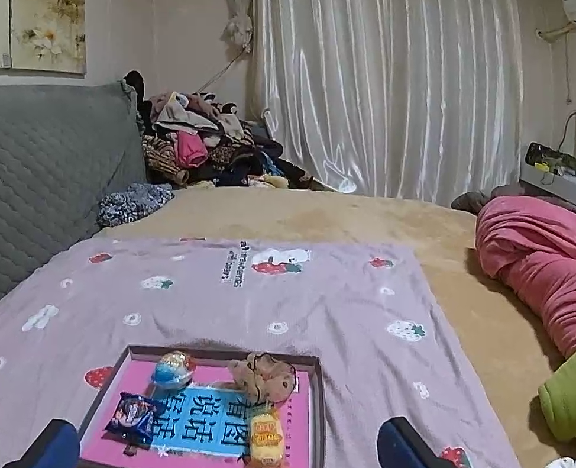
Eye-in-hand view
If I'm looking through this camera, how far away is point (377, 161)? 2.62 m
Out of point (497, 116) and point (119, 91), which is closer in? point (119, 91)
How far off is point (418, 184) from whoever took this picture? 2.71 m
